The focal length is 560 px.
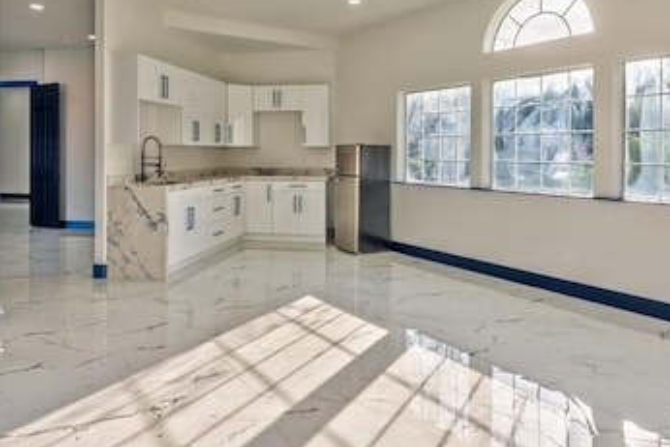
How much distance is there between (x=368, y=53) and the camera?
22.2ft

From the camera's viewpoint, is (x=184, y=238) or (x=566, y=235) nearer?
(x=566, y=235)

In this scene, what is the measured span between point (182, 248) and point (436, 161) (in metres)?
2.83

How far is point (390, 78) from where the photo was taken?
21.2ft

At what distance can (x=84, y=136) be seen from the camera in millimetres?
8634

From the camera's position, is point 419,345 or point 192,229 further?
point 192,229

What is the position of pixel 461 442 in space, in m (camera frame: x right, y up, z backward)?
(0.54, -0.91, -2.47)

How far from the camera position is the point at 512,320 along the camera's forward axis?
407cm

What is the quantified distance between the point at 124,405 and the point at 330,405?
981 mm

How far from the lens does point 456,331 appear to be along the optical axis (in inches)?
152

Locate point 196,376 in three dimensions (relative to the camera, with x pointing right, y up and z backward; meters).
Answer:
(-0.74, -0.80, -3.21)

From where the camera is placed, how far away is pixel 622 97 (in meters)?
4.17

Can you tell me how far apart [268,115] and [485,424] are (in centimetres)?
587

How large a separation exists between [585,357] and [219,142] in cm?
512

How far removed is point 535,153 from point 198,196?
3.40 metres

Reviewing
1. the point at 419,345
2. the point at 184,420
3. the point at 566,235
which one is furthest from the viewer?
the point at 566,235

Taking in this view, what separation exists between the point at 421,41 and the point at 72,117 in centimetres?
563

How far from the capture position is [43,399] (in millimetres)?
2958

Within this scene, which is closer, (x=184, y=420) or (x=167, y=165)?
(x=184, y=420)

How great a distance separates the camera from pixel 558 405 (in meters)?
2.76

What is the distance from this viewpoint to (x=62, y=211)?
29.1 feet

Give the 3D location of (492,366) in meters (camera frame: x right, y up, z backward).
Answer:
(0.91, -0.80, -3.25)

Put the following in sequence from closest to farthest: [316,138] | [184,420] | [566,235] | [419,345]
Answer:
[184,420]
[419,345]
[566,235]
[316,138]
